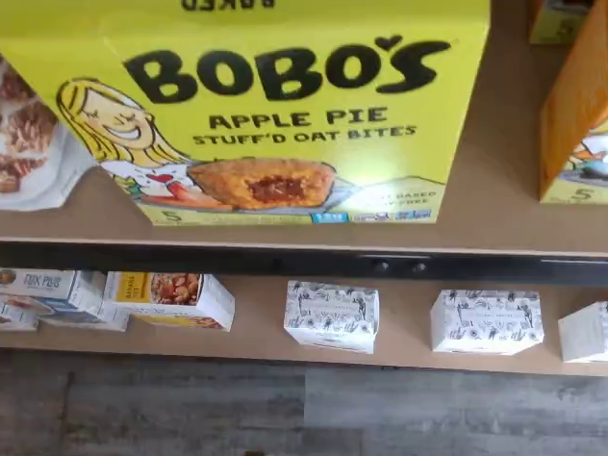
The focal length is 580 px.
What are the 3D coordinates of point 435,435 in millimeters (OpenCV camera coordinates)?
(211, 333, 928)

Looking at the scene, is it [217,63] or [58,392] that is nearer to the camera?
[217,63]

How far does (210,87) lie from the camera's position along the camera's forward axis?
0.20m

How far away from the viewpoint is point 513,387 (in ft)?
3.08

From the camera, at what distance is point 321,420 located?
0.96 metres

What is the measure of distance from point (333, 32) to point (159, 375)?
3.075 feet

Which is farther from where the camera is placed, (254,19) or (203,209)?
(203,209)

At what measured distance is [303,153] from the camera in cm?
23.5

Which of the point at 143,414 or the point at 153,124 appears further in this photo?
the point at 143,414

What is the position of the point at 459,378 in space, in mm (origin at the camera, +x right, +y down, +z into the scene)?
(256, 248, 952)

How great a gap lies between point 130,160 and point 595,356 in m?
0.71

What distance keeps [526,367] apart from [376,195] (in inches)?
28.47

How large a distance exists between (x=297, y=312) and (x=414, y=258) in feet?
1.54

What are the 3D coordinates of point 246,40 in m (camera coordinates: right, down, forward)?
(-0.017, -0.057, 0.178)

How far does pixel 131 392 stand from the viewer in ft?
3.32

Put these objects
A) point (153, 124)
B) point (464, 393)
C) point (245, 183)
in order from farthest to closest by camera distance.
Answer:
point (464, 393) → point (245, 183) → point (153, 124)

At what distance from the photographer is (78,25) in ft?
0.59

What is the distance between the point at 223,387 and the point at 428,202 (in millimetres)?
797

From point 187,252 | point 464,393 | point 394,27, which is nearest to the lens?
point 394,27

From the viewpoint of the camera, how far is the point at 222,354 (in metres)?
0.94

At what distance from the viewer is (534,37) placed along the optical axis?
1.023 ft

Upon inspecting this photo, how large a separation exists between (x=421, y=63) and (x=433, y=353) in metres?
0.78

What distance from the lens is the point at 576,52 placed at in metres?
0.24
